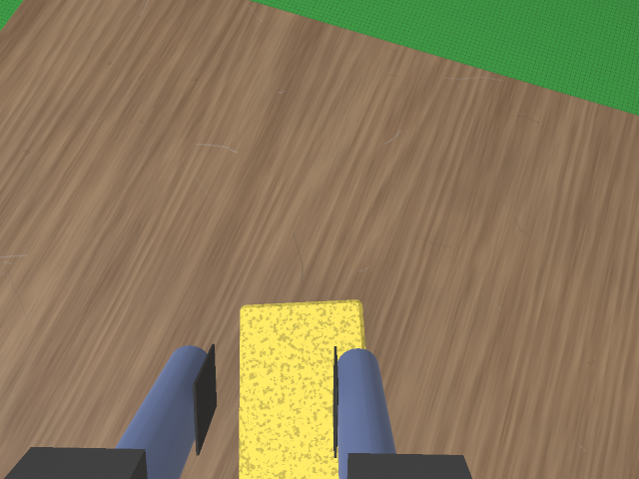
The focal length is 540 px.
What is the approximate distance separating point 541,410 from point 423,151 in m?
0.15

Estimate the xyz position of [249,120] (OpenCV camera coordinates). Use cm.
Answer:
(-4.2, -7.2, 32.7)

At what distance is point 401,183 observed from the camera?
31.0 cm

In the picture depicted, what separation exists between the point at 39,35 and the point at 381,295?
0.910 feet

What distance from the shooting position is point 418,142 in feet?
1.05

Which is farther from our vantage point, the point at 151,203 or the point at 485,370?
the point at 151,203

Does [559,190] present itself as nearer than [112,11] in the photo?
Yes

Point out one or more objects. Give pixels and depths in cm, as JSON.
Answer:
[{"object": "sponge", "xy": [292, 385], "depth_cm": 24.4}]

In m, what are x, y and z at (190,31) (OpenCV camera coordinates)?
(-0.084, -0.135, 0.352)

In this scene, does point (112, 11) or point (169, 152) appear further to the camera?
point (112, 11)

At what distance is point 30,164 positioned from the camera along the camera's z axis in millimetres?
318

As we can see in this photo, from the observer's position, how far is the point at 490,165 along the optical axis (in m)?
0.31

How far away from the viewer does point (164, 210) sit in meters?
0.31

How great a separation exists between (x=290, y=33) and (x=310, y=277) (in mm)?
166

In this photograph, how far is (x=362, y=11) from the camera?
137.3 centimetres

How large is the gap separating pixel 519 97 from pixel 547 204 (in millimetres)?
72

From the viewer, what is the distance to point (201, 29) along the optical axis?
1.157 ft

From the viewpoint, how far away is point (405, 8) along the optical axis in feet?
4.51
